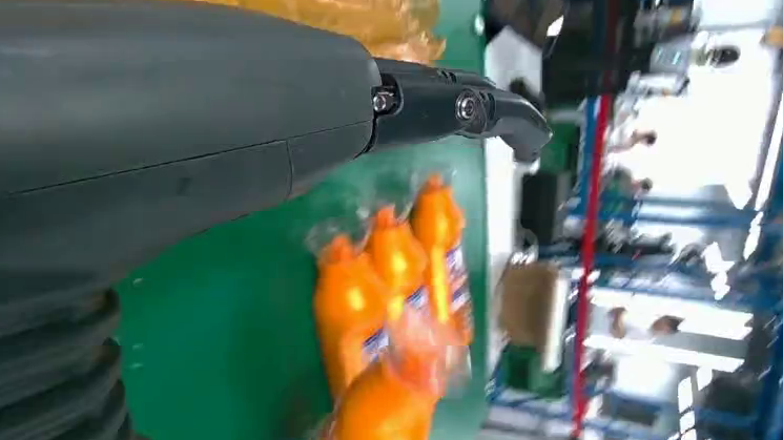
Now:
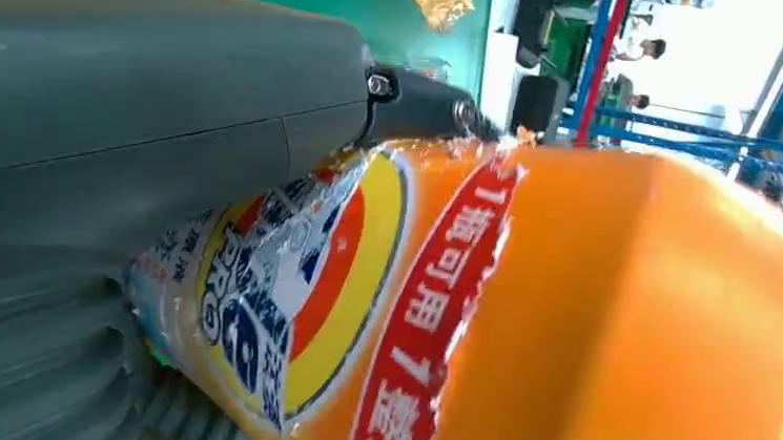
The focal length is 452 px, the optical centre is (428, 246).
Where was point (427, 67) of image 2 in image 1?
[432, 174]
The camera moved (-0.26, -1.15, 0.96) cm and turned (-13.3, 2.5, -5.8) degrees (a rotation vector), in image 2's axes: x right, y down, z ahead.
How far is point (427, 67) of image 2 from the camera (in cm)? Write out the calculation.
Match in image 1: (432, 174)
Lens distortion: small
Without the rotation = (432, 174) rotated by (13.3, -2.5, 5.8) degrees = (425, 60)
Disparity in y = 60 - 67 = -7 px, too small to triangulate
Depth by eye ≈ 60.1 cm
